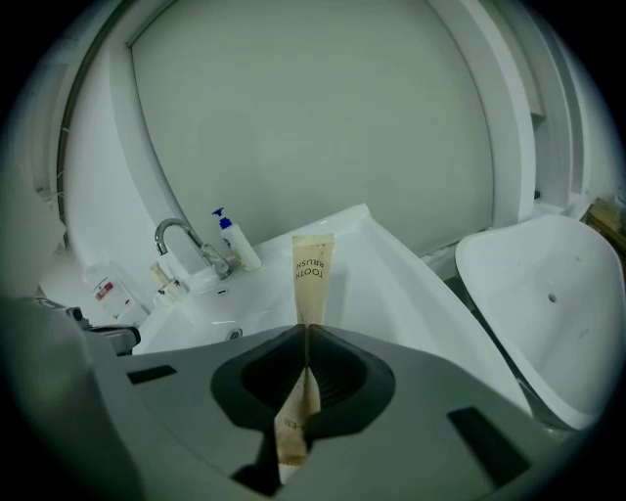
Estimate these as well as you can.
(1) How far do you reckon the spot at pixel column 290, row 213 is from the spot at pixel column 182, row 171 (centimetres)? Number only.
Solution: 54.2
(2) What distance is the spot at pixel column 435, row 201 from the camera at (centimetres)? Number only.
Solution: 49.1
(3) distance camera the spot at pixel column 337, row 280
In centimetres, please. Number only.
Solution: 26.6
(4) How long would a straight line from the spot at pixel column 435, row 201 to the spot at pixel column 337, row 280 be (centimetres)? Number only.
Solution: 58.7
(5) Looking at this photo, what's the depth of the spot at pixel column 290, row 213 (centimetres)? Number only.
Solution: 56.7
